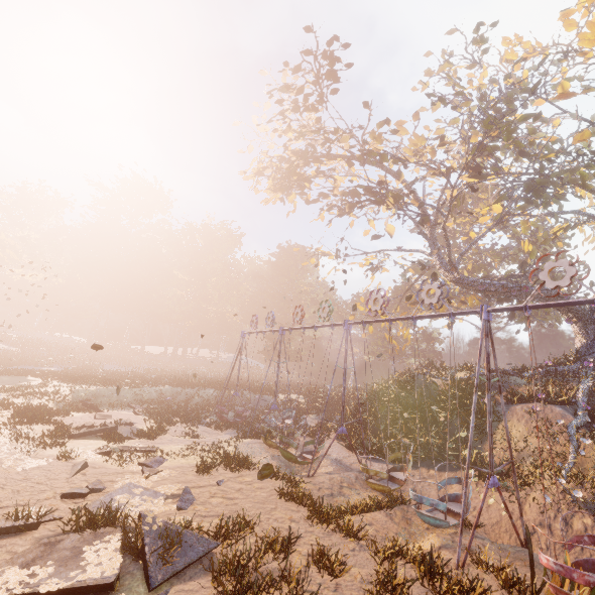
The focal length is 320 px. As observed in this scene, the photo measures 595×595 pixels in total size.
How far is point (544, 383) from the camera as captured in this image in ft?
59.6

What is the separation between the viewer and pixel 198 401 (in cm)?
2784

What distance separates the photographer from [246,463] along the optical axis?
12.6 m

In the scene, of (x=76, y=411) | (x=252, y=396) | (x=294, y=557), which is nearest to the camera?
(x=294, y=557)

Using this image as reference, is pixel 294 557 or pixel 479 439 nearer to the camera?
pixel 294 557

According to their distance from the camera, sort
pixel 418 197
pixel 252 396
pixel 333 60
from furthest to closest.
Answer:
pixel 252 396 → pixel 418 197 → pixel 333 60

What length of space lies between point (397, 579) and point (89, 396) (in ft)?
78.1

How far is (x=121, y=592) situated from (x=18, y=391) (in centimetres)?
2203

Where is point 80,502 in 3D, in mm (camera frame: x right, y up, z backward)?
(-5809, -5472, -8548)

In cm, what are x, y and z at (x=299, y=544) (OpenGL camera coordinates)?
(2, -581, -767)

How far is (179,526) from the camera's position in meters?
7.22

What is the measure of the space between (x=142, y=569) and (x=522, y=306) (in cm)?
1035

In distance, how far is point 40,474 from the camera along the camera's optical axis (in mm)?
10112

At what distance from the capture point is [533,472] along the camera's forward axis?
12.5 meters

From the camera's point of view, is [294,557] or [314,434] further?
[314,434]

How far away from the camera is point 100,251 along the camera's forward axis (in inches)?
2712

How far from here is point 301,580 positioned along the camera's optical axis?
639 centimetres

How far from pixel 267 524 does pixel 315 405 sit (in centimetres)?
2104

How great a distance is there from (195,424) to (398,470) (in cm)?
1255

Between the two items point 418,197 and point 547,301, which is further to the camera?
point 418,197

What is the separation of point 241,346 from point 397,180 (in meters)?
18.0

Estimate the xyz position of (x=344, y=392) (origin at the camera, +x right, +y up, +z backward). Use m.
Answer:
(1.97, -4.03, -13.76)

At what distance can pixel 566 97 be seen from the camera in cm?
1565
